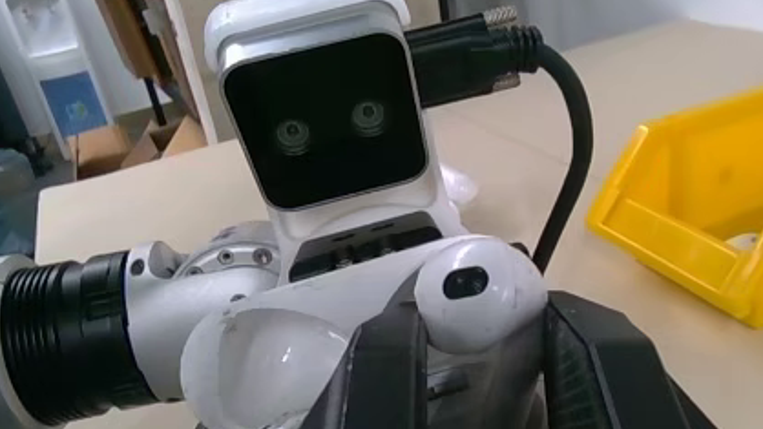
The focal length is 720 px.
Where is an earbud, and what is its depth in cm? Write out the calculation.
Location: (475, 289)
Opposite edges: (453, 245), (500, 340)
Size in the image = √((500 - 453)² + (340 - 245)²) = 106 px
True size ≈ 1.4 cm
Depth = focal length × true size / size in the image = 720 × 1.4 / 106 = 9.5 cm
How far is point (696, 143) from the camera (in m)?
0.424
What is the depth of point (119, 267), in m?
0.240
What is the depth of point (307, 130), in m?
0.158
